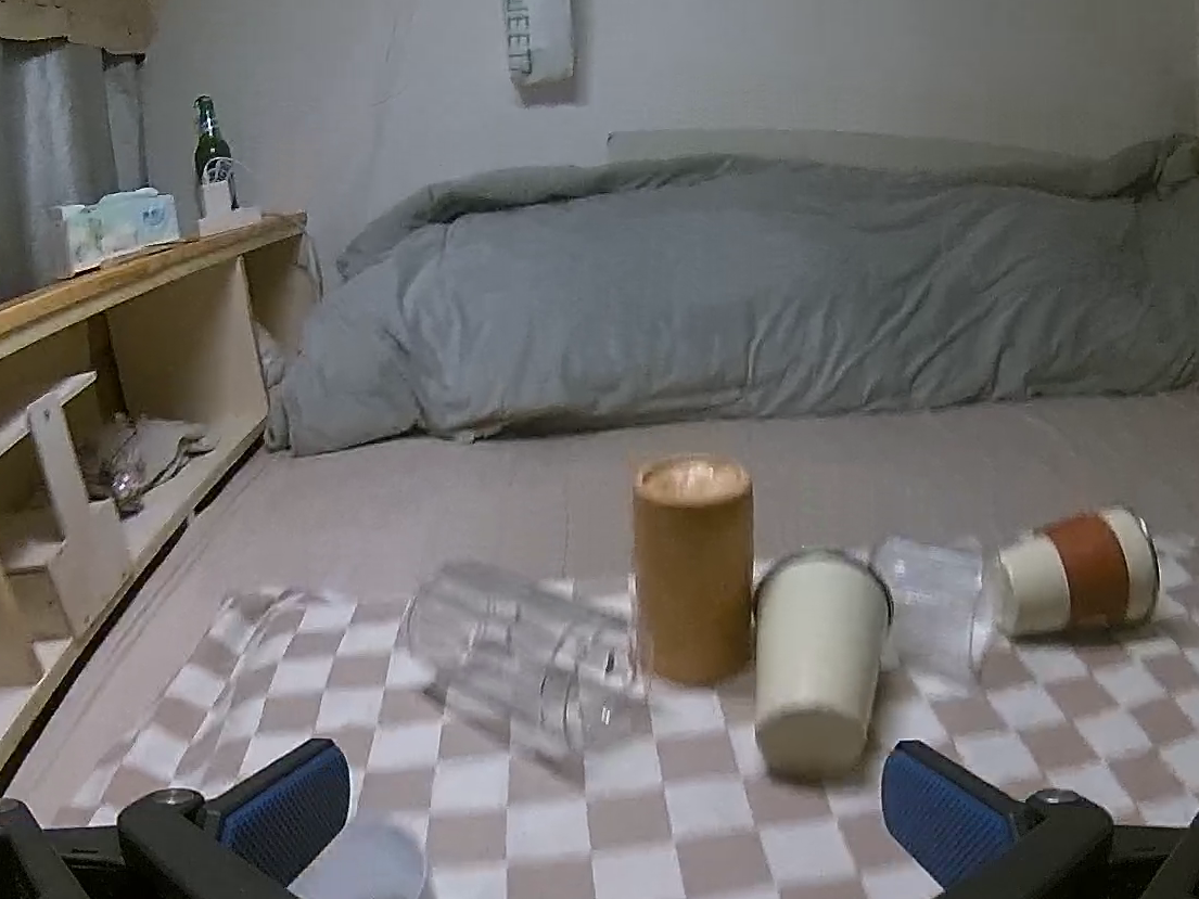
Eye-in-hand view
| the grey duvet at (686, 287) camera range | 110 cm |
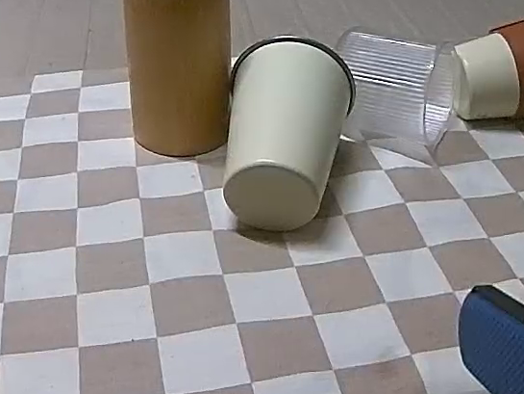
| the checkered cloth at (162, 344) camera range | 34 cm |
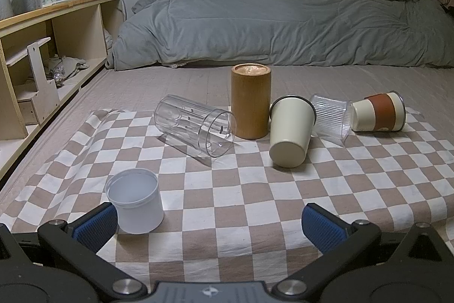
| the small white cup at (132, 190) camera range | 33 cm |
